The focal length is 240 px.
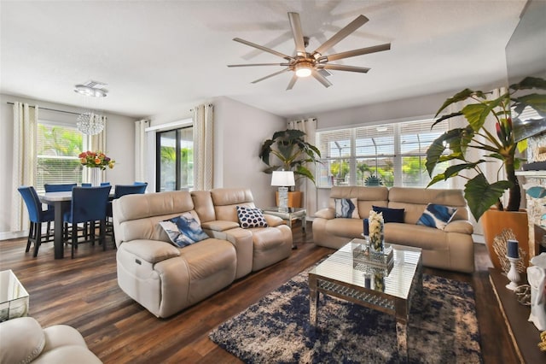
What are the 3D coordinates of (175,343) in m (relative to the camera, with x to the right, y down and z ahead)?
(-0.68, 1.12, 1.63)

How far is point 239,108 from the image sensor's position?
475 cm

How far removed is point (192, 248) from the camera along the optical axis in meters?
2.33

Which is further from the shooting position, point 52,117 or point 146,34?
point 52,117

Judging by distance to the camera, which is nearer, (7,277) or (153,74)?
(7,277)

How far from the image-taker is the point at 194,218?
2713 mm

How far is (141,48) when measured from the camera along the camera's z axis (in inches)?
105

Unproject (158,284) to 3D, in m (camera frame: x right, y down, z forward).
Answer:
(-0.91, 0.82, 1.88)

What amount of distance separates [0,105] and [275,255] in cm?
549

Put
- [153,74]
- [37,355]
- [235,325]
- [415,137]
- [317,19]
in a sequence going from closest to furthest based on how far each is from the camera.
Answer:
[37,355], [235,325], [317,19], [153,74], [415,137]

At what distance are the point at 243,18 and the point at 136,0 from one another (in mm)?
890

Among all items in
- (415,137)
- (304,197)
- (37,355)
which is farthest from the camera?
(304,197)

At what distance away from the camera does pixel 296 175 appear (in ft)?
18.7

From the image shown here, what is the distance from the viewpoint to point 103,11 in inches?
81.8

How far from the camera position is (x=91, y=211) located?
136 inches

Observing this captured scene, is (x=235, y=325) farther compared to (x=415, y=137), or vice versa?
(x=415, y=137)

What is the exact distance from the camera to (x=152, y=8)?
2043 mm

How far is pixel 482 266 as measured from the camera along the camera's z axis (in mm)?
2949

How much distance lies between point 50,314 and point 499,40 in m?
5.07

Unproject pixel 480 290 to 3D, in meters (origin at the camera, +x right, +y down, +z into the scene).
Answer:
(2.07, 1.08, 2.35)

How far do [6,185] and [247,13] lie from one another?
17.5ft

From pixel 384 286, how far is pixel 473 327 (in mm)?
852

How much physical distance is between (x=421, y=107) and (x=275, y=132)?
293cm
